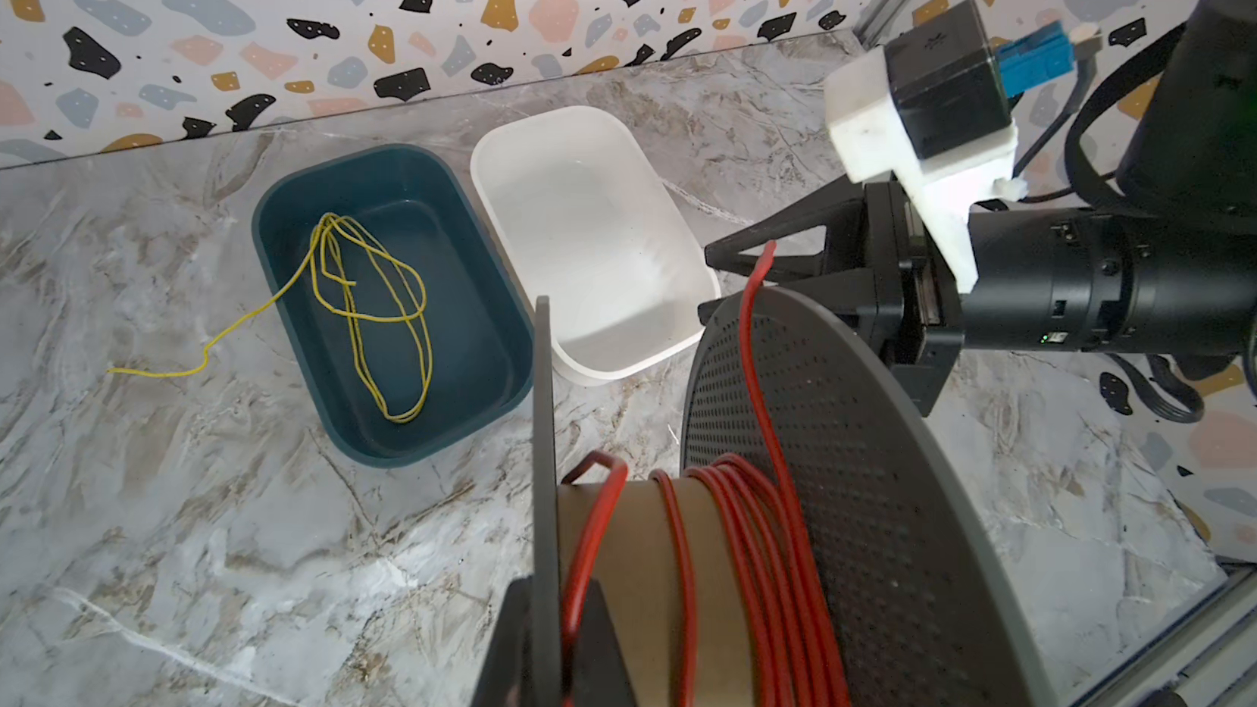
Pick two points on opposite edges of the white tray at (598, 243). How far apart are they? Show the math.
Real size ≈ 24.4 cm
Edges: (542, 114), (653, 363)
Size in pixels = sqrt((653 - 542)^2 + (363 - 114)^2) = 273 px
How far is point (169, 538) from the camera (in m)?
0.367
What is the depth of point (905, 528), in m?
0.088
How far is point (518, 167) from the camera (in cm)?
51.0
